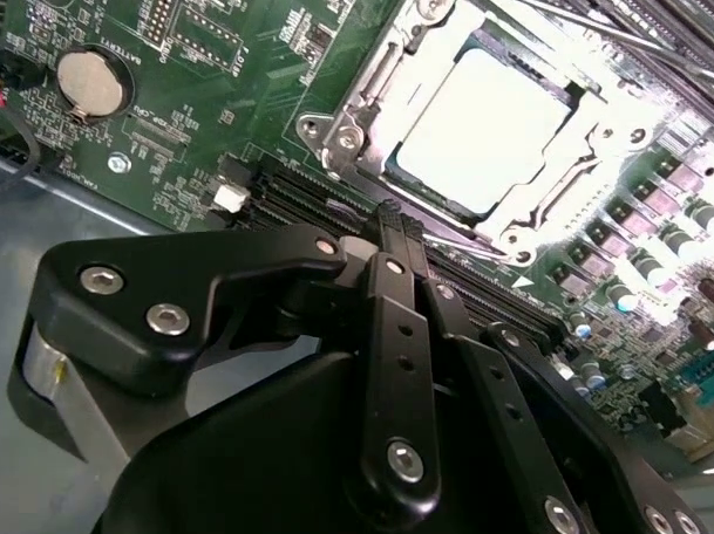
Compute the depth of the surface at 556,169 in camera coordinates.
Around 15.6 centimetres.
Compute the depth of the surface at 562,486 in camera coordinates.
Around 7.1 centimetres.
Compute the depth of the surface at 609,301 in camera coordinates.
Around 19.1 centimetres.
Compute the depth of the surface at 151,144 in camera coordinates.
Around 16.0 centimetres.
Compute the depth of the surface at 616,176 in camera coordinates.
Around 16.2 centimetres.
Compute the depth of the surface at 88,67 in camera coordinates.
Around 14.1 centimetres.
